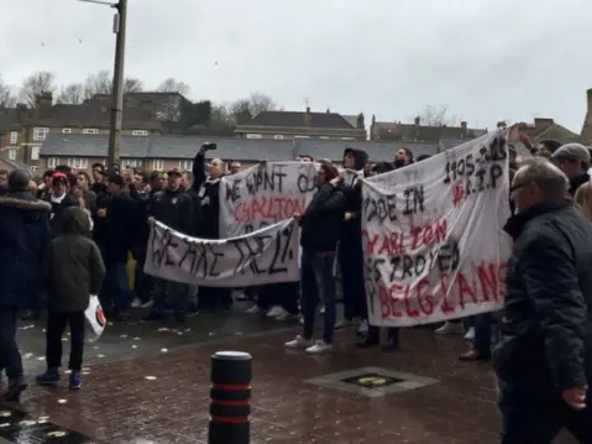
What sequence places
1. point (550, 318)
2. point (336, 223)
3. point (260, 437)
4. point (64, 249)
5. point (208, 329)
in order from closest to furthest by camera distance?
1. point (550, 318)
2. point (260, 437)
3. point (64, 249)
4. point (336, 223)
5. point (208, 329)

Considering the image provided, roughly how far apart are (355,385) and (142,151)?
67.6 meters

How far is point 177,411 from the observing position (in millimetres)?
6988

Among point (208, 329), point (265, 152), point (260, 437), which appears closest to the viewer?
point (260, 437)

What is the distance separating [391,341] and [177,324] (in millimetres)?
3318

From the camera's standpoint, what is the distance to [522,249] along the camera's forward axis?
151 inches

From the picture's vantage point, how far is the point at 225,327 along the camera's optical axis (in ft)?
36.9

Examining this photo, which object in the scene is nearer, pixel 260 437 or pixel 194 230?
pixel 260 437

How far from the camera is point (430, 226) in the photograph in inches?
335

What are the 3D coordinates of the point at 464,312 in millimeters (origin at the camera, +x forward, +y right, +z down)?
(7912, 1616, 867)

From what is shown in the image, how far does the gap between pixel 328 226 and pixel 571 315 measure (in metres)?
5.72

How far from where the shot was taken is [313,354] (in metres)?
9.31

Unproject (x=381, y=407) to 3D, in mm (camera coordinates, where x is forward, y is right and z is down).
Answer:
(7085, 734, 1596)

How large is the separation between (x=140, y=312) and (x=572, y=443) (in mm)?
7706

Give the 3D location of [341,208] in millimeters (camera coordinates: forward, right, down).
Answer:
(9244, 514, -153)

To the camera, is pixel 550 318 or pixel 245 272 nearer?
pixel 550 318

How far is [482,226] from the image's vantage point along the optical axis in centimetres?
789

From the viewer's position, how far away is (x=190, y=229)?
39.5 feet

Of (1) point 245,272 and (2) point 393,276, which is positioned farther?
(1) point 245,272

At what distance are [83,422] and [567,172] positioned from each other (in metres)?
4.35

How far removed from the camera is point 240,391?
4.44 metres

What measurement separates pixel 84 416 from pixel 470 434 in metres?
3.14

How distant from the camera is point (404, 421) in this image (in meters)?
6.69
